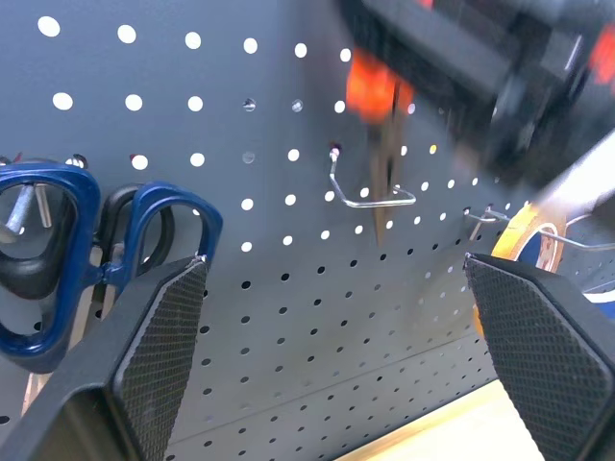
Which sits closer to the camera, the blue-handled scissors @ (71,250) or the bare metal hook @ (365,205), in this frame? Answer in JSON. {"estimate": "blue-handled scissors"}
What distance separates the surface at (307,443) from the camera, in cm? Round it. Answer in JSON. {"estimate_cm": 30}
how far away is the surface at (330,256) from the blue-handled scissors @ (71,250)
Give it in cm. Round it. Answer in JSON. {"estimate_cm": 13}
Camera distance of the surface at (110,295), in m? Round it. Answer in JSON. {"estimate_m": 0.15}
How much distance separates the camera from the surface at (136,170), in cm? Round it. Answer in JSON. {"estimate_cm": 15}
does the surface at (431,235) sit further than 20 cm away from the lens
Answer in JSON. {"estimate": true}
